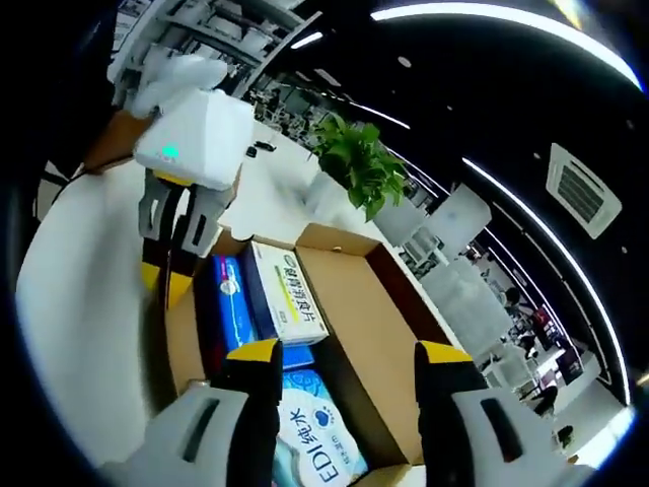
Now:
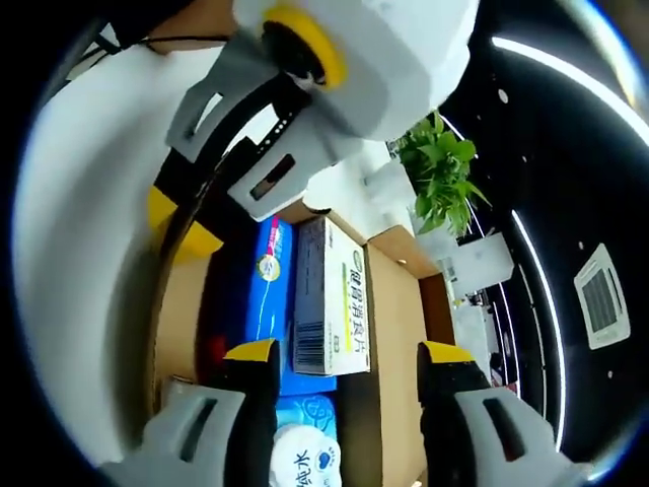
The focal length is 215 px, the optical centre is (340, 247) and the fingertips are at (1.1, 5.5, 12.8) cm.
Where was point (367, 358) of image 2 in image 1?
[321, 325]
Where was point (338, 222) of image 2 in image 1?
[263, 241]
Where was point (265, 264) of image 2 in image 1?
[224, 285]
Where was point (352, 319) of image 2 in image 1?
[294, 299]
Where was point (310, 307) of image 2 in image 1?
[260, 301]
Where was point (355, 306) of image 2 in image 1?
[295, 291]
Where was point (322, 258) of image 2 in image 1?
[256, 267]
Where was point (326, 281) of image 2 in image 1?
[262, 281]
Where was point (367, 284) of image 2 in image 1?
[304, 274]
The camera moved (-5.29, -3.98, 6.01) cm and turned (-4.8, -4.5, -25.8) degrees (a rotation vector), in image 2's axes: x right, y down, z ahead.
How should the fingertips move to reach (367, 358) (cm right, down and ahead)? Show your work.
Match in image 1: (321, 325)
Lens distortion: too large to triangulate
Estimated depth ~ 15.5 cm
Right of the camera ~ 2.1 cm
Down from the camera ~ 8.9 cm
From the fingertips = (right, down, depth) - fingertips = (2.1, 8.9, 15.5) - (1.1, 5.5, 12.8) = (1.0, 3.4, 2.7) cm
Between the fingers? no
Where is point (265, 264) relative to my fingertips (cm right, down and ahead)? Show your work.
Match in image 1: (224, 285)
Lens distortion: too large to triangulate
Estimated depth ~ 13.9 cm
Right of the camera ~ -5.1 cm
Down from the camera ~ 1.1 cm
From the fingertips = (right, down, depth) - fingertips = (-5.1, 1.1, 13.9) - (1.1, 5.5, 12.8) = (-6.2, -4.4, 1.1) cm
Between the fingers? no
